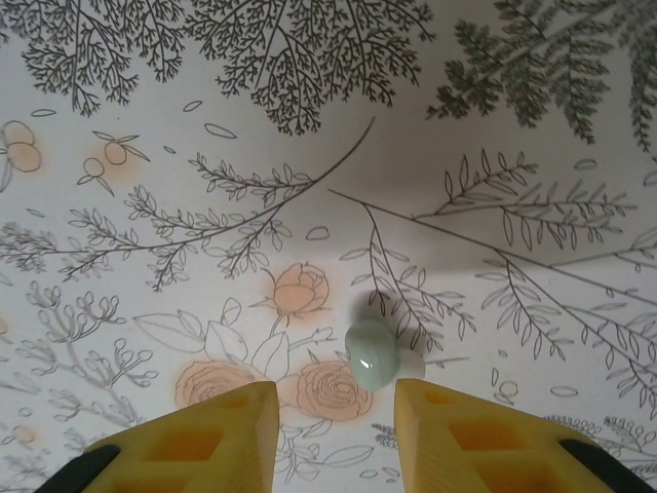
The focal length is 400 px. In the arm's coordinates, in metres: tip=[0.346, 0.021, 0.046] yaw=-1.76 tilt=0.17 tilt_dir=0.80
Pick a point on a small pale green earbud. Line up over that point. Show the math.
Small pale green earbud: at (372, 354)
Spot straight below the gripper: (347, 341)
Offset right in the image ≈ 0.008 m
Offset up in the image ≈ -0.003 m
Image right, in the arm's axes = (cos(yaw), sin(yaw)) = (cos(-1.76), sin(-1.76)) = (-0.188, -0.982)
Image up, in the arm's axes = (-sin(yaw), cos(yaw)) = (0.982, -0.188)
Move = offset right × image right + offset up × image up = 0.008 × (-0.188, -0.982) + (-0.003) × (0.982, -0.188) = (-0.004, -0.007) m
Goal = tip + move = (0.346, 0.021) + (-0.004, -0.007) = (0.342, 0.014) m
Length of the move = √((-0.004)² + (-0.007)²) = 0.008 m
Lined up to begin with (within 0.02 m)? 0.008 < 0.02, so yes
